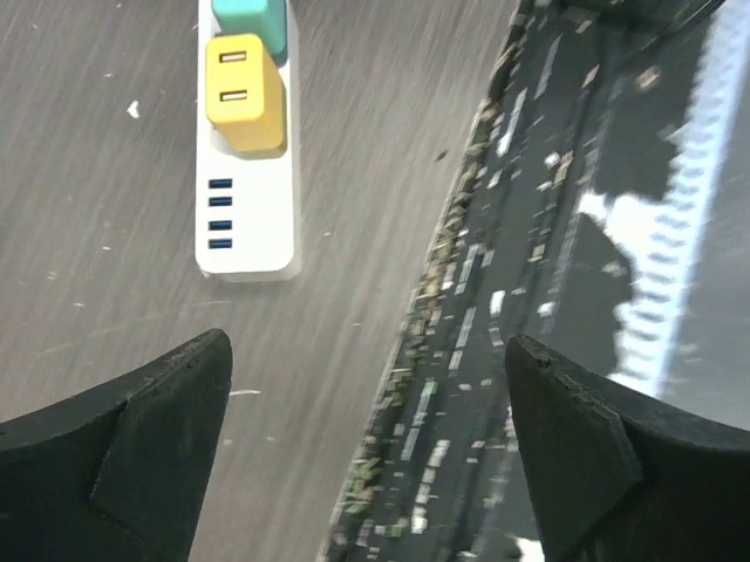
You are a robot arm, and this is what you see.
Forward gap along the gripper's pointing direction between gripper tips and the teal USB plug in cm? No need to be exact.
15

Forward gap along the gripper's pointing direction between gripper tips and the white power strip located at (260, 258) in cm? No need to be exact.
9

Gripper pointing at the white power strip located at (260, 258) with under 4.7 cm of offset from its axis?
no

